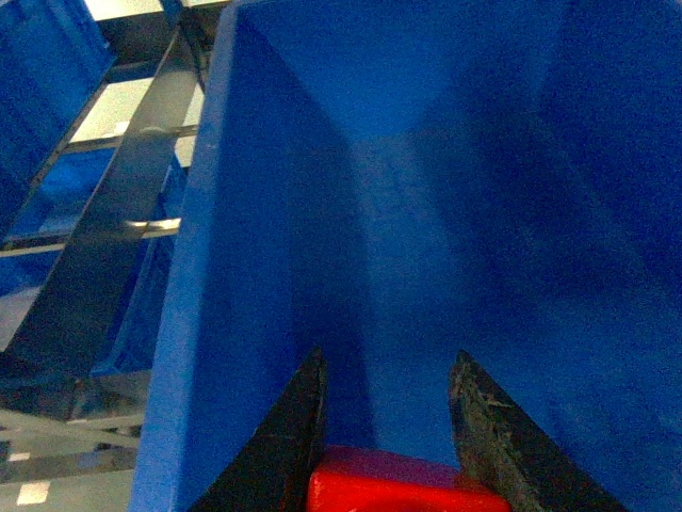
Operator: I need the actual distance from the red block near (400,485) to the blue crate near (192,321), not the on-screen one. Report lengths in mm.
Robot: Around 135 millimetres.
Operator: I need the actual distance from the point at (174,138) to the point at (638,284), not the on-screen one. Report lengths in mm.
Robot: Around 648 millimetres.
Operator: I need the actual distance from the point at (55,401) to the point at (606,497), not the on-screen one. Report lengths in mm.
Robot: Around 400 millimetres.
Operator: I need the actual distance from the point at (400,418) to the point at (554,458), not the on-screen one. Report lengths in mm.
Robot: Around 257 millimetres.
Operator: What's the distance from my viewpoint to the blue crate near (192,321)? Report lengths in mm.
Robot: Around 180 millimetres.
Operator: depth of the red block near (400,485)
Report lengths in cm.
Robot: Around 6.7 centimetres.
